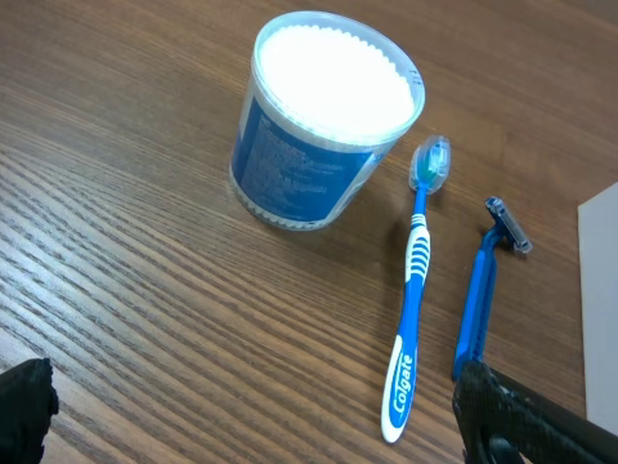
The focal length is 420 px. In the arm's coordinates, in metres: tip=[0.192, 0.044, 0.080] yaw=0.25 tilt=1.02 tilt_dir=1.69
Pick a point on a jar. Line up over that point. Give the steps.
Jar: at (327, 116)
Going straight down, the gripper lands at: (204, 428)
Gap right in the image ≈ 0.035 m
Gap up in the image ≈ 0.114 m
Image right, in the arm's axes = (cos(yaw), sin(yaw)) = (cos(0.25), sin(0.25)) = (0.969, 0.247)
Image up, in the arm's axes = (-sin(yaw), cos(yaw)) = (-0.247, 0.969)
Move = gap right × image right + gap up × image up = 0.035 × (0.969, 0.247) + 0.114 × (-0.247, 0.969) = (0.006, 0.119) m
Target = tip + move = (0.192, 0.044) + (0.006, 0.119) = (0.198, 0.163) m
Length of the move = √(0.006² + 0.119²) = 0.119 m
Lined up already (within 0.02 m)? 0.119 ≥ 0.02, so no
